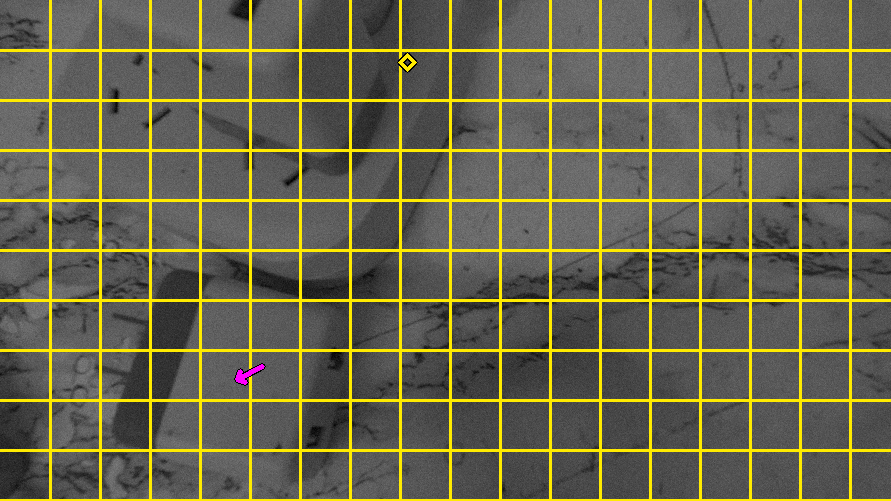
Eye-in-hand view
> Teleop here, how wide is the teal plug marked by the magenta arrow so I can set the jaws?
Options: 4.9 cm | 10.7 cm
4.9 cm
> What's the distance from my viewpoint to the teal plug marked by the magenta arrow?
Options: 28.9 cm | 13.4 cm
13.4 cm
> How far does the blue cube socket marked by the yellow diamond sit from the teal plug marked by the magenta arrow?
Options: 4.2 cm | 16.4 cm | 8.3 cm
8.3 cm
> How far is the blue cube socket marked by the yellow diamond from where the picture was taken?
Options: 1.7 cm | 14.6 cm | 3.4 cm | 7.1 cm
14.6 cm
